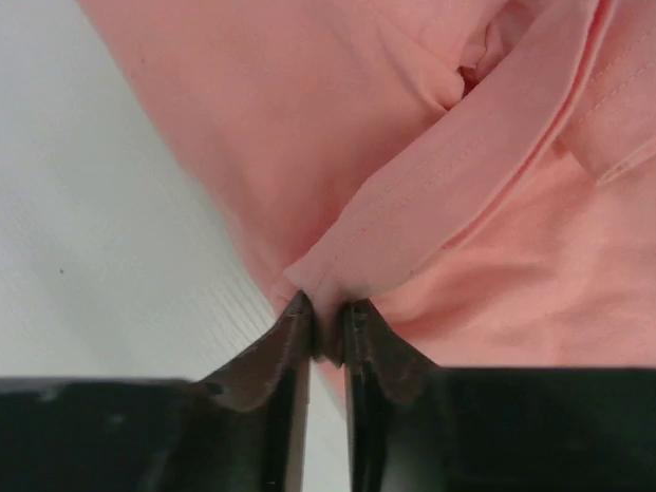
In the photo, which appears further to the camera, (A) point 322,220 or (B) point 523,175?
(A) point 322,220

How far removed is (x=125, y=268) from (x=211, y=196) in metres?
0.053

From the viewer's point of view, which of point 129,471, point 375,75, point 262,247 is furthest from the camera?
point 262,247

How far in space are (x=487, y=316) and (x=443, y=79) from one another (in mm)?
87

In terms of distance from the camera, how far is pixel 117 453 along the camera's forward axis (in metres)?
0.030

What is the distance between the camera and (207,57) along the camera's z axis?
0.538ft

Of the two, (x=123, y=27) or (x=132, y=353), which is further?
(x=132, y=353)

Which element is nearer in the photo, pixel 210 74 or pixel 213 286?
pixel 210 74

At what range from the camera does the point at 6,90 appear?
0.595 ft

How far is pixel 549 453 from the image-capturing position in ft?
0.097

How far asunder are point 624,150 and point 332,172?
9.5 cm

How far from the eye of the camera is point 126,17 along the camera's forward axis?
0.166 meters

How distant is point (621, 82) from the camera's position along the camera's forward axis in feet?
0.409

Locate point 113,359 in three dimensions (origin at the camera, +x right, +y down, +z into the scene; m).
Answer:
(-0.097, 0.051, 0.209)

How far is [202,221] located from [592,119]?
145 millimetres

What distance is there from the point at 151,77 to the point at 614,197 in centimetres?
17.5

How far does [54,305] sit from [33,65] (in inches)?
3.92

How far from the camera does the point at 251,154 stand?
170 millimetres

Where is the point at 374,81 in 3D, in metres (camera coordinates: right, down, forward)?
(0.016, -0.058, 0.159)

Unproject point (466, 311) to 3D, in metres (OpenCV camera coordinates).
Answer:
(0.052, 0.025, 0.168)

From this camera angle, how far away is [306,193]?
0.565 feet

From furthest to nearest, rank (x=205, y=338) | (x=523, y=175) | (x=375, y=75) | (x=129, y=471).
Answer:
(x=205, y=338), (x=375, y=75), (x=523, y=175), (x=129, y=471)

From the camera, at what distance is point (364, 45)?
155mm
